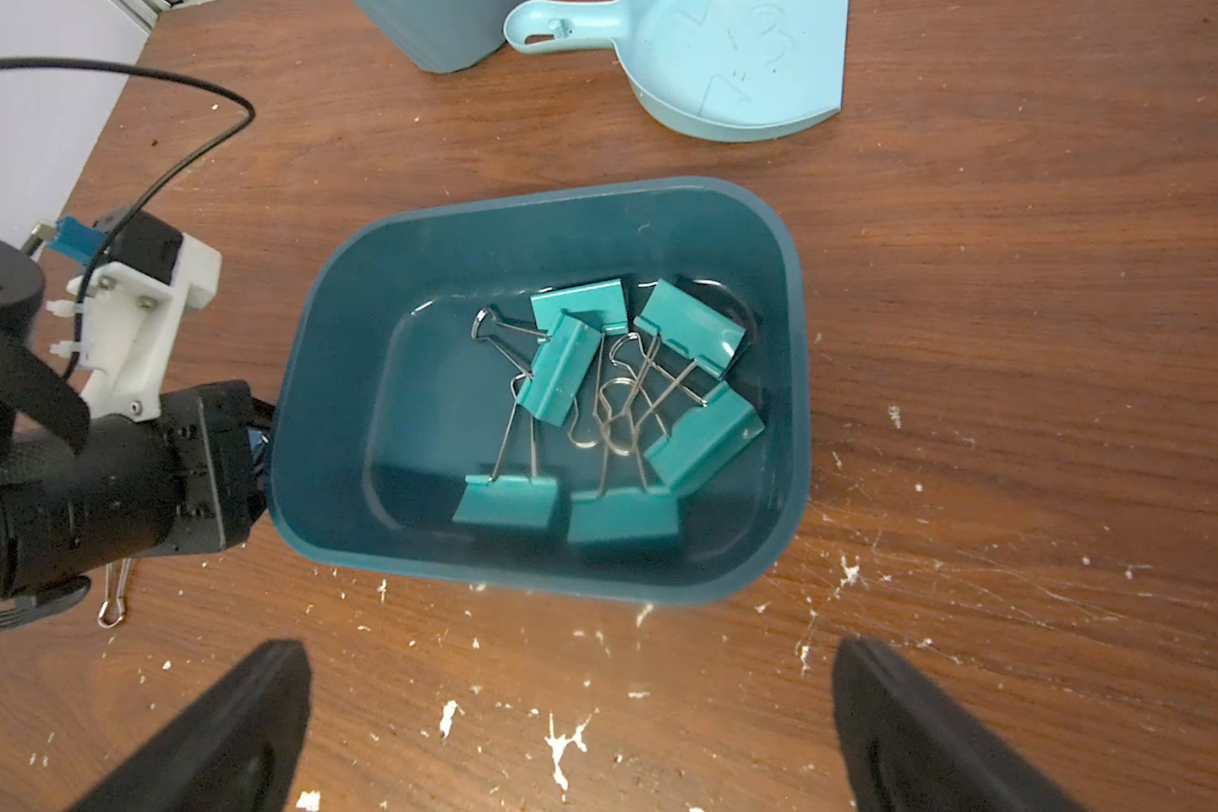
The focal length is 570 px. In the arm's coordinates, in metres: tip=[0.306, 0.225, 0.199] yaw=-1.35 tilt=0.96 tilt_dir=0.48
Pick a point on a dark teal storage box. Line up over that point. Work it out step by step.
Dark teal storage box: pixel (394, 401)
Spot straight below the gripper: (686, 657)
Error right in the image ≈ -0.158 m
Error up in the image ≈ 0.128 m
Image right, in the arm's axes = (cos(yaw), sin(yaw)) = (cos(-1.35), sin(-1.35)) = (0.219, -0.976)
Image up, in the arm's axes = (-sin(yaw), cos(yaw)) = (0.976, 0.219)
Move = error right · image right + error up · image up = -0.158 · (0.219, -0.976) + 0.128 · (0.976, 0.219) = (0.090, 0.182) m
Goal = tip + move = (0.306, 0.225) + (0.090, 0.182) = (0.396, 0.407) m
Length of the move = √(0.090² + 0.182²) = 0.203 m
Lined up already (within 0.02 m)? 0.203 ≥ 0.02, so no
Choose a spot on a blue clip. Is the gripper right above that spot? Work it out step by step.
Blue clip: pixel (709, 436)
Spot straight below the gripper: (686, 657)
Error right in the image ≈ 0.022 m
Error up in the image ≈ 0.085 m
Image right, in the arm's axes = (cos(yaw), sin(yaw)) = (cos(-1.35), sin(-1.35)) = (0.219, -0.976)
Image up, in the arm's axes = (-sin(yaw), cos(yaw)) = (0.976, 0.219)
Move = error right · image right + error up · image up = 0.022 · (0.219, -0.976) + 0.085 · (0.976, 0.219) = (0.088, -0.003) m
Goal = tip + move = (0.306, 0.225) + (0.088, -0.003) = (0.394, 0.222) m
Length of the move = √(0.088² + (-0.003)²) = 0.088 m
Lined up (within 0.02 m)? 0.088 ≥ 0.02, so no
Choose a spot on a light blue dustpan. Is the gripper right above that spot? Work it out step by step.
Light blue dustpan: pixel (726, 27)
Spot straight below the gripper: (686, 657)
Error right in the image ≈ 0.063 m
Error up in the image ≈ 0.329 m
Image right, in the arm's axes = (cos(yaw), sin(yaw)) = (cos(-1.35), sin(-1.35)) = (0.219, -0.976)
Image up, in the arm's axes = (-sin(yaw), cos(yaw)) = (0.976, 0.219)
Move = error right · image right + error up · image up = 0.063 · (0.219, -0.976) + 0.329 · (0.976, 0.219) = (0.335, 0.011) m
Goal = tip + move = (0.306, 0.225) + (0.335, 0.011) = (0.641, 0.236) m
Length of the move = √(0.335² + 0.011²) = 0.335 m
Lined up (within 0.02 m)? 0.335 ≥ 0.02, so no
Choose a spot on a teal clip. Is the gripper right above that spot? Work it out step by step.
Teal clip: pixel (597, 302)
Spot straight below the gripper: (686, 657)
Error right in the image ≈ -0.026 m
Error up in the image ≈ 0.158 m
Image right, in the arm's axes = (cos(yaw), sin(yaw)) = (cos(-1.35), sin(-1.35)) = (0.219, -0.976)
Image up, in the arm's axes = (-sin(yaw), cos(yaw)) = (0.976, 0.219)
Move = error right · image right + error up · image up = -0.026 · (0.219, -0.976) + 0.158 · (0.976, 0.219) = (0.149, 0.060) m
Goal = tip + move = (0.306, 0.225) + (0.149, 0.060) = (0.455, 0.285) m
Length of the move = √(0.149² + 0.060²) = 0.161 m
Lined up (within 0.02 m)? 0.161 ≥ 0.02, so no
